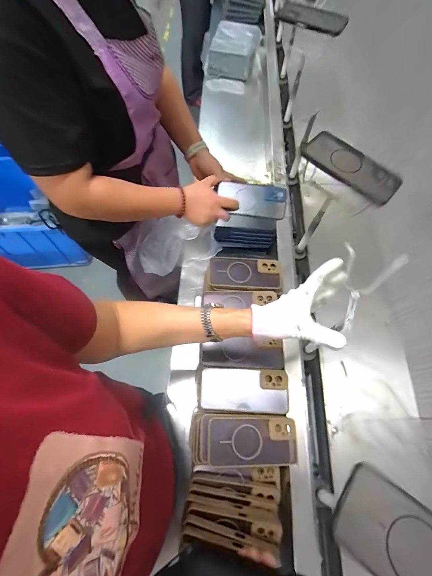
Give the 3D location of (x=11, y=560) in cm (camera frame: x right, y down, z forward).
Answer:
(-11.9, 15.8, 16.2)

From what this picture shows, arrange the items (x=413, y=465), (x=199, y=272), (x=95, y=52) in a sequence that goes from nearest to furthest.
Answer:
(x=95, y=52) < (x=413, y=465) < (x=199, y=272)

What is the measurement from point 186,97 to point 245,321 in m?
2.26

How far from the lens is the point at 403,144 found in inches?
26.29

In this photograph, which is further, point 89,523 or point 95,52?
point 95,52

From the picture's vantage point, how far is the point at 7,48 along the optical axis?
14.26 inches

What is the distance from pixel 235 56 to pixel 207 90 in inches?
6.46

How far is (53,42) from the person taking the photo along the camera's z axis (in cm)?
39.0

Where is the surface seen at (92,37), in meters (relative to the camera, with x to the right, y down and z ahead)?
(-0.194, -0.394, 0.439)

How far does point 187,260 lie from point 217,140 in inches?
23.64

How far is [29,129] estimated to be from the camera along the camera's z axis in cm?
45.8

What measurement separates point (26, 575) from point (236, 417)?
382 mm

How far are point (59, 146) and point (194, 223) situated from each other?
0.30 meters

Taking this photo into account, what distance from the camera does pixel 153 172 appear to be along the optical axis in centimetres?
68.4

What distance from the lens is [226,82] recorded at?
1180 millimetres

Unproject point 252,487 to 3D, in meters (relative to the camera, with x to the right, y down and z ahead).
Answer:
(0.068, 0.374, 0.523)

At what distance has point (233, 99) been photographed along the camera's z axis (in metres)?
1.19

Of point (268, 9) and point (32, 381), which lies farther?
point (268, 9)

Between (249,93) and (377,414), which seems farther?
(249,93)

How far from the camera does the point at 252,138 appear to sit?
1.17 meters

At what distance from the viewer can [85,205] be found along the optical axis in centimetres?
51.4

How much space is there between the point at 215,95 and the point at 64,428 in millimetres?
1343

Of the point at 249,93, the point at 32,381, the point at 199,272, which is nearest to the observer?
the point at 32,381
